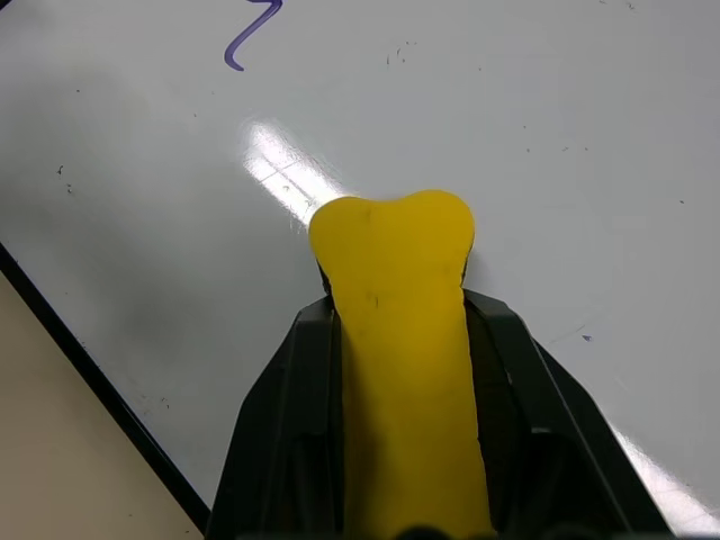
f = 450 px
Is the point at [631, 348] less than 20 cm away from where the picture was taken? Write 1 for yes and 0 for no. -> 1
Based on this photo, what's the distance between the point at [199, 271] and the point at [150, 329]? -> Somewhere around 2.0 cm.
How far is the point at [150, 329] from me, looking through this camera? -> Approximately 11.8 cm.
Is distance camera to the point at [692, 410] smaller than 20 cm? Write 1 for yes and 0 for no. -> 1
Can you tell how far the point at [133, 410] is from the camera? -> Roughly 11.4 cm.
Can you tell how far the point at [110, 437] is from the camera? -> 11.4 cm from the camera.
